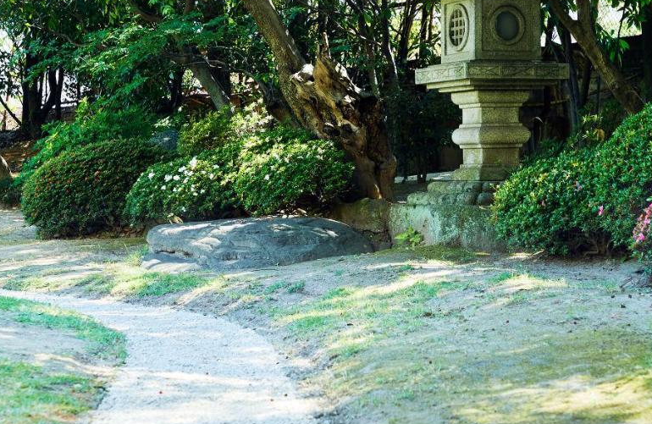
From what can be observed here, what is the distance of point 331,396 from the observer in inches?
234

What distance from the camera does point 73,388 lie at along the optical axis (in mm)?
5901

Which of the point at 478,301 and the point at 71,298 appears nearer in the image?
the point at 478,301

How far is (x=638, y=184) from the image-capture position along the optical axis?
8637 mm

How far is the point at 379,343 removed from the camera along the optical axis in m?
6.88

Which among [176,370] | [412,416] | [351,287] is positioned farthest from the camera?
[351,287]

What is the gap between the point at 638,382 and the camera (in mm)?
5192

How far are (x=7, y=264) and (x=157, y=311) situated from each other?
11.2 ft

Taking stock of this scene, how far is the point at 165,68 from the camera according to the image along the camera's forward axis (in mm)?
16237

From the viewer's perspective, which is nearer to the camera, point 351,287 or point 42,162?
point 351,287

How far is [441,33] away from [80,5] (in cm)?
887

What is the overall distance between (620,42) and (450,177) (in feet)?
11.7

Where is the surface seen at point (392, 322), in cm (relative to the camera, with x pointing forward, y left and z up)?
(747, -49, -82)

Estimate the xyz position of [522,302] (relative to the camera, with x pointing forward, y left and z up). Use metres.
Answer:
(7.50, -1.48, -0.68)

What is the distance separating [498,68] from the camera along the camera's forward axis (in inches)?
424

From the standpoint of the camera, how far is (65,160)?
14.1m

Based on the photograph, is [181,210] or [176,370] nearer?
[176,370]

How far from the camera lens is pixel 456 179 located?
37.4 feet

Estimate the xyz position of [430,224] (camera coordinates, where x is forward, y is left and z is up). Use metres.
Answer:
(11.26, -1.17, -0.14)

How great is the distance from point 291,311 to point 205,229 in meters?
3.37

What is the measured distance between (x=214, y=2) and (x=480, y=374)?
1158 cm

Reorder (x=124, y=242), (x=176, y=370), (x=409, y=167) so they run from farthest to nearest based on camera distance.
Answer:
(x=409, y=167), (x=124, y=242), (x=176, y=370)

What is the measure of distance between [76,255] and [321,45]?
17.0 ft
